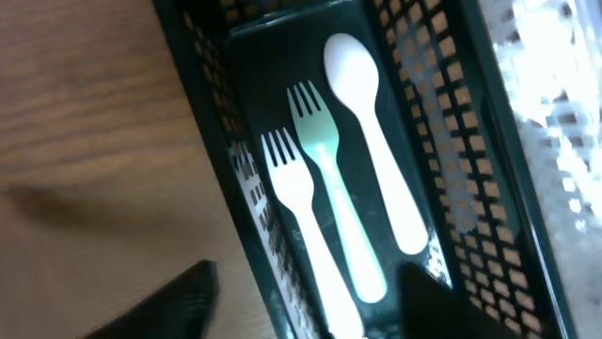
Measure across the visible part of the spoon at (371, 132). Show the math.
Actual span ≈ 16.0 cm
Edges: (339, 34), (412, 254)
Span in pixels = sqrt((412 - 339)^2 + (254 - 34)^2) = 232 px
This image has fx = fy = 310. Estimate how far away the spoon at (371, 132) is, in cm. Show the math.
Depth = focal length * actual span / span in pixels = 310 * 16.0 / 232 = 21.4 cm
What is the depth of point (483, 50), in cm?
13.0
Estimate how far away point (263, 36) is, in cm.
20.1
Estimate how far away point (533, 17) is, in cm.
21.6
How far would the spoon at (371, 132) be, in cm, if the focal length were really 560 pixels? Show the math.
Depth = focal length * actual span / span in pixels = 560 * 16.0 / 232 = 38.6 cm
